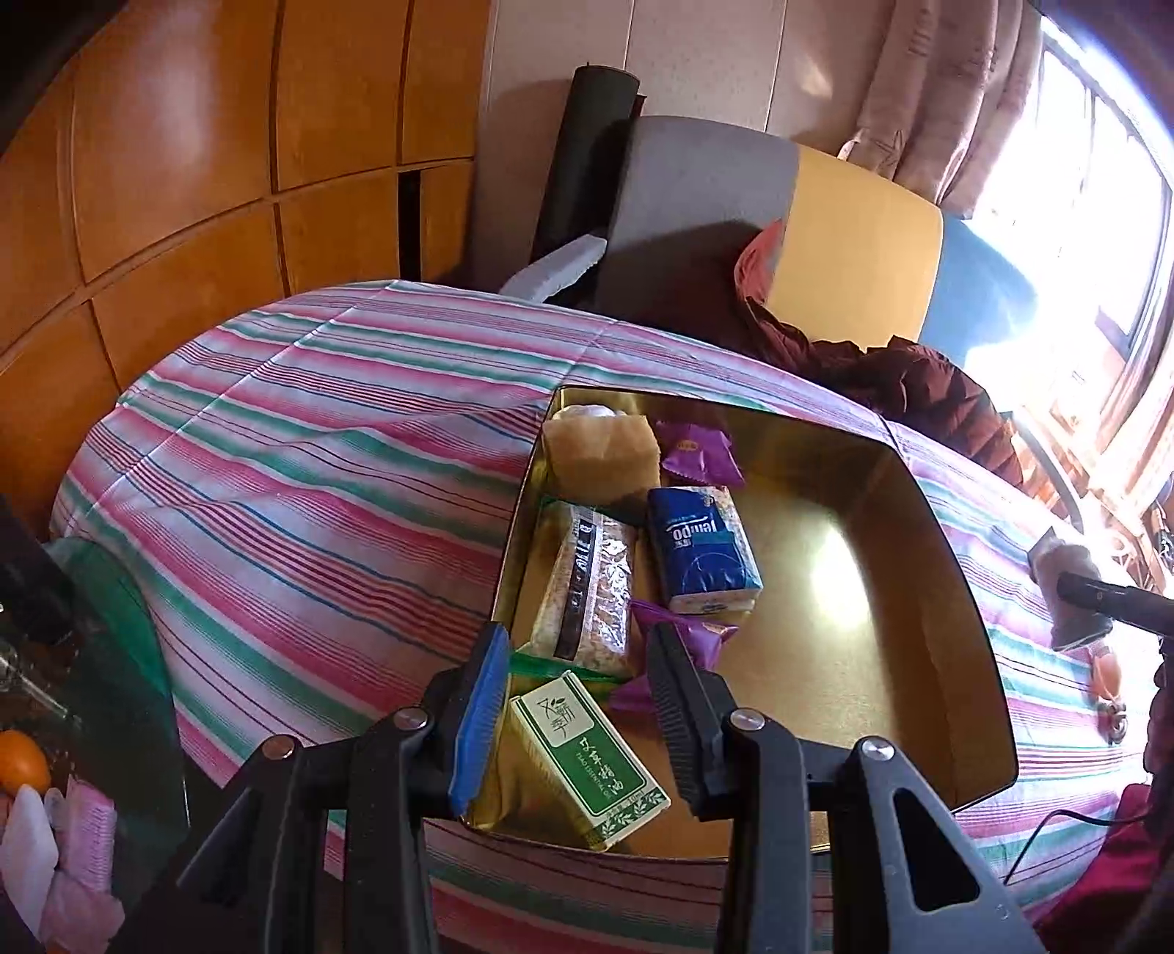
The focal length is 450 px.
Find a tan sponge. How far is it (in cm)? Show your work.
Location: (602, 448)
Opposite edges: (546, 456), (659, 456)
Apparent size = 659 - 546 = 113 px
Physical size ~ 6.5 cm
Distance = focal length * physical size / apparent size = 450 * 6.5 / 113 = 25.9 cm
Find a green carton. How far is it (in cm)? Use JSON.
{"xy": [587, 764], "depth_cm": 15.2}
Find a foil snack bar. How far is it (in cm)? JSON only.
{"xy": [587, 587], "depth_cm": 21.6}
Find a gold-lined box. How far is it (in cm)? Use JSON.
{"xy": [946, 587], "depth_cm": 21.9}
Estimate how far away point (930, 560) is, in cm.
24.0
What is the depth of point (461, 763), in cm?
6.9
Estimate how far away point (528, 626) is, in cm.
20.1
